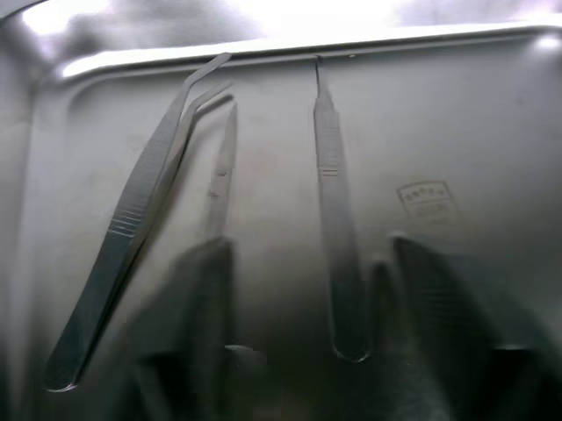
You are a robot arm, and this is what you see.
**Question:** Checking: how far is the surface at (229, 312) from my camera right now?
**Answer:** 3.8 inches

**Question:** What's the range from the camera to the surface at (381, 316)?
**Answer:** 3.8 inches

**Question:** Checking: how far is the flat handle near (335, 219) from my camera right now?
**Answer:** 4.6 inches

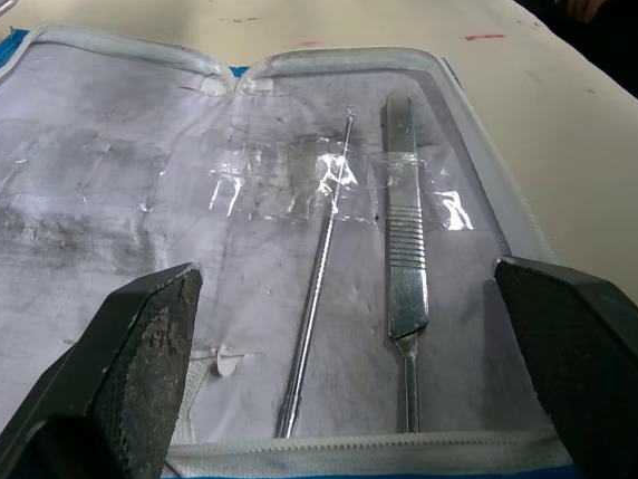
**Question:** Checking: how far is the opened pack near (173, 199) from my camera right now?
**Answer:** 4.3 inches

**Question:** What's the range from the camera to the surface at (113, 114)?
**Answer:** 5.2 inches

**Question:** Checking: how far is the surface at (559, 270) from my camera right now?
**Answer:** 3.2 inches

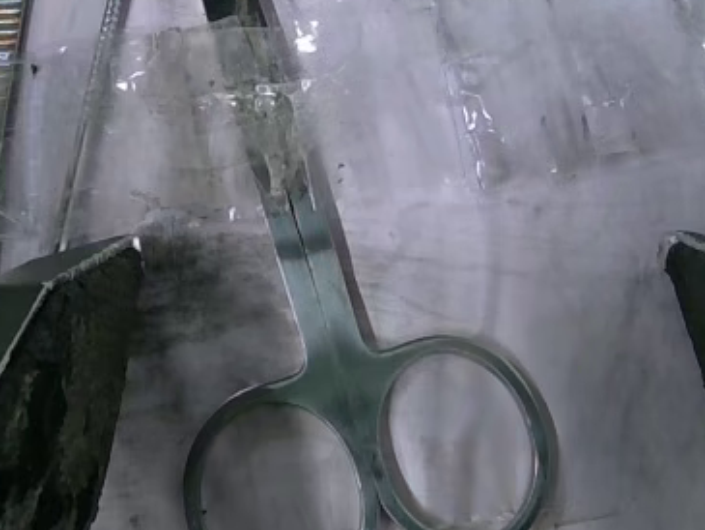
**Question:** Checking: how far is the scissors near (292, 279) from my camera right now?
**Answer:** 4.0 inches

**Question:** What's the range from the camera to the surface at (49, 267)?
**Answer:** 3.1 inches

**Question:** Checking: how far is the surface at (43, 115) from my camera right now?
**Answer:** 4.2 inches

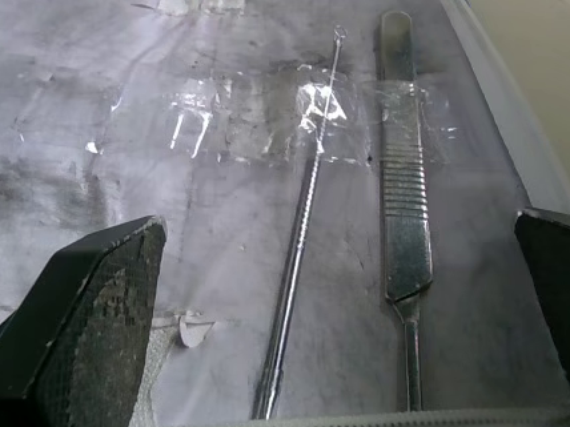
**Question:** Checking: how far is the flat handle near (400, 220) from my camera right now?
**Answer:** 3.8 inches

**Question:** What's the range from the camera to the thin probe near (297, 260)?
**Answer:** 3.7 inches

**Question:** Checking: how far is the surface at (334, 79) from my camera right now?
**Answer:** 4.8 inches

